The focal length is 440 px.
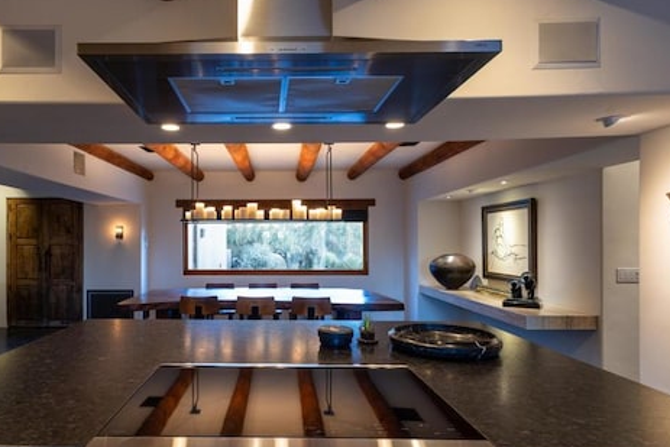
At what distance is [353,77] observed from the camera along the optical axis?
1384 millimetres

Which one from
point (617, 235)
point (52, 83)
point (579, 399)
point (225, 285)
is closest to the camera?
point (579, 399)

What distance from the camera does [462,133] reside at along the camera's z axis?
3.04 m

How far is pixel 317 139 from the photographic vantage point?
9.97ft

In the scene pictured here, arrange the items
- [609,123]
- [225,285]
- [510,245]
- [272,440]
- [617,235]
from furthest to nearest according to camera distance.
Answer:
[225,285] > [510,245] > [617,235] > [609,123] > [272,440]

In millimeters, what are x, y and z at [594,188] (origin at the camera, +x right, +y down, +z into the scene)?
(2157, -290, 3996)

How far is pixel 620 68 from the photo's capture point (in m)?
2.20

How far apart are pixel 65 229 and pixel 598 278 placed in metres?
7.32

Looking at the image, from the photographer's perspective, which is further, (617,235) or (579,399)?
(617,235)

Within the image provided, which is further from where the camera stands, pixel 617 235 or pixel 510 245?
pixel 510 245

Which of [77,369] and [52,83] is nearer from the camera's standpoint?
[77,369]

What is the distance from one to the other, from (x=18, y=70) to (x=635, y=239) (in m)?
4.40

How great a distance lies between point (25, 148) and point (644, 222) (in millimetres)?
4935

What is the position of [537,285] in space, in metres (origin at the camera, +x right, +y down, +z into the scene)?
(2.03, 0.64, 4.74)

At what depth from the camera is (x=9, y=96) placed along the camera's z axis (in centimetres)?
194

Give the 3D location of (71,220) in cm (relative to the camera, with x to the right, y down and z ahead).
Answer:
(-443, -5, 685)

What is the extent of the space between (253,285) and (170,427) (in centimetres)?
508

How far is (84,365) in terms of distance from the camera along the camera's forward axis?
152 cm

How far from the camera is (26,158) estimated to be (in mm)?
3840

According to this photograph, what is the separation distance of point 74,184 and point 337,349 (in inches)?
169

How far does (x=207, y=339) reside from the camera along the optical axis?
2.01m

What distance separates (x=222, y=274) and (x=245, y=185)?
1555 mm

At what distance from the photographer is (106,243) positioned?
6.83 m
